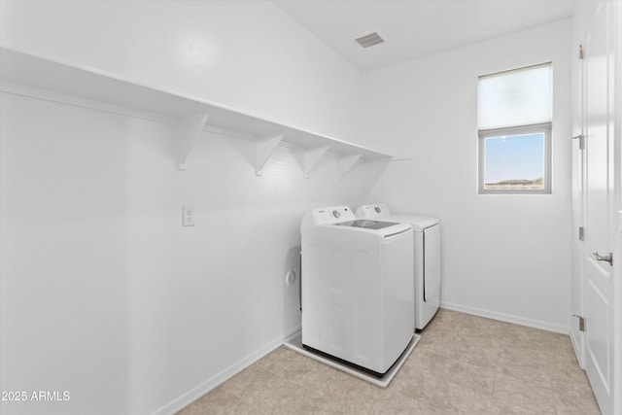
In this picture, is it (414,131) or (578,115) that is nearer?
(578,115)

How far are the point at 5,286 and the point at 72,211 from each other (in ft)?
1.12

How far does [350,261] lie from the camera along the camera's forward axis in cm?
194

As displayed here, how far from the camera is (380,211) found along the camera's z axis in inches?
117

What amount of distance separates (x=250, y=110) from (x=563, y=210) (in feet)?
9.01

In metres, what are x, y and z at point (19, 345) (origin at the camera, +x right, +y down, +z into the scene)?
(-1.12, 0.53, 1.09)

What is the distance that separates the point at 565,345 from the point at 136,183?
10.7ft

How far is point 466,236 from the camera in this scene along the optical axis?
2.89 m

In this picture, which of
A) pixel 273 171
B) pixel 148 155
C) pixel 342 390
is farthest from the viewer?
pixel 273 171

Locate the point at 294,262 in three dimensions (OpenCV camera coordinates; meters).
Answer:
(-0.14, 0.47, 2.43)

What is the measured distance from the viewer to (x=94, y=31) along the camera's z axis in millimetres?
1258

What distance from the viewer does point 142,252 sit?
4.76 feet

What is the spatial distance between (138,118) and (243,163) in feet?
2.27

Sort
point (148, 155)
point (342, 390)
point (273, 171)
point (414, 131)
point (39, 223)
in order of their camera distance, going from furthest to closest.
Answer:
point (414, 131) > point (273, 171) > point (342, 390) > point (148, 155) > point (39, 223)

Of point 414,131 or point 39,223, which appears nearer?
point 39,223

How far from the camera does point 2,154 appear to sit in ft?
3.45

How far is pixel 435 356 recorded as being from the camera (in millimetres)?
2123

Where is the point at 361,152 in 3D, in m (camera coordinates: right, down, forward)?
(0.49, -0.54, 2.79)

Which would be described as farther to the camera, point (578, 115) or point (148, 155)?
point (578, 115)

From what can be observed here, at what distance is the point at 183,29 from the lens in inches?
63.0

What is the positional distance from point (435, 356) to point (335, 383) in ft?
2.74

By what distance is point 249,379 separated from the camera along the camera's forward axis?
6.09 ft

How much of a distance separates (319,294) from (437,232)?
57.7 inches
